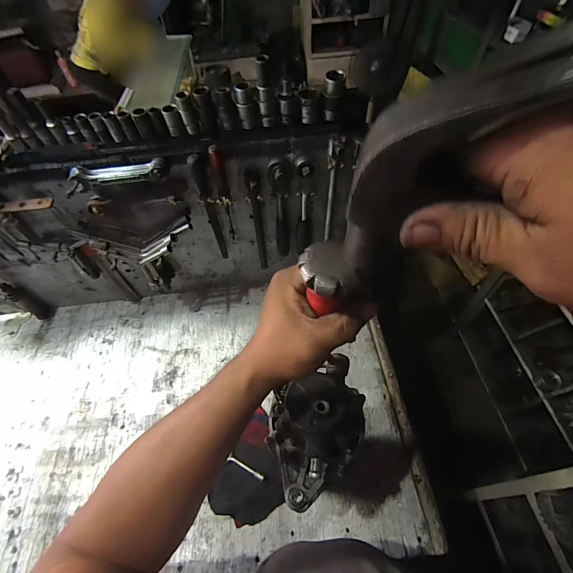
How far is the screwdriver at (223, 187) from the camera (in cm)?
59.7
